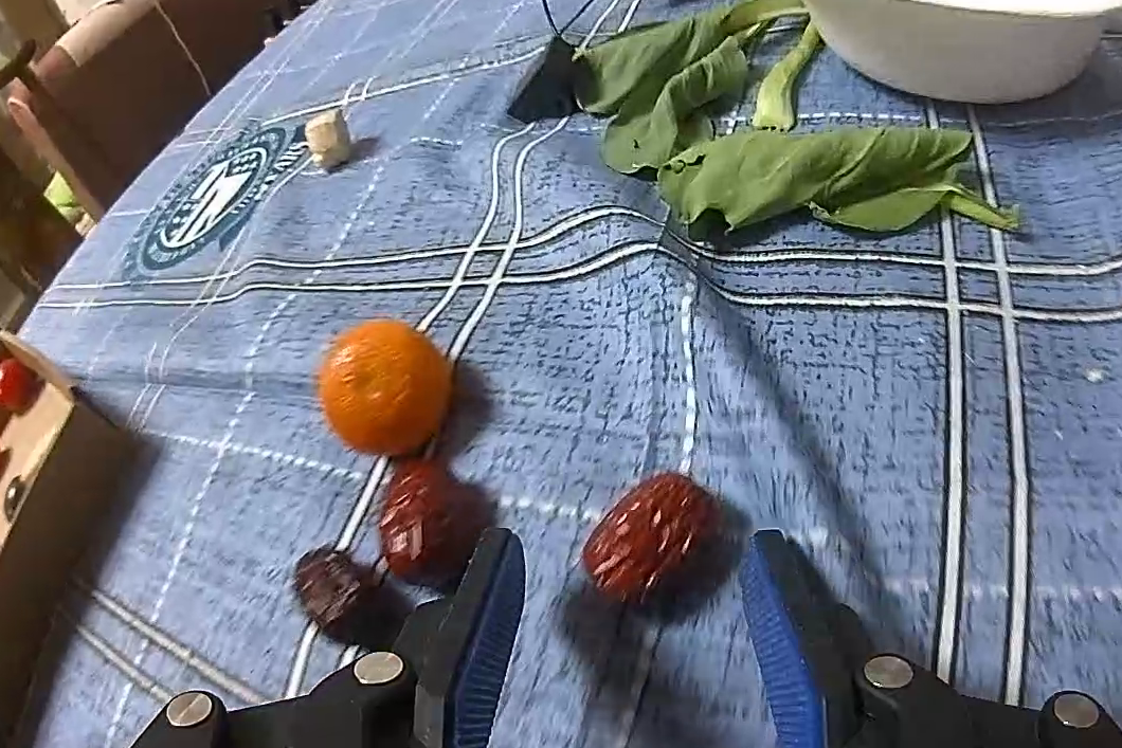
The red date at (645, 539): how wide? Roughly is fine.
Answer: 2 cm
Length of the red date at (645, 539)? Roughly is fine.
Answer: 3 cm
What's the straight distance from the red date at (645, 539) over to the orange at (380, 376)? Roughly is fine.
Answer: 8 cm
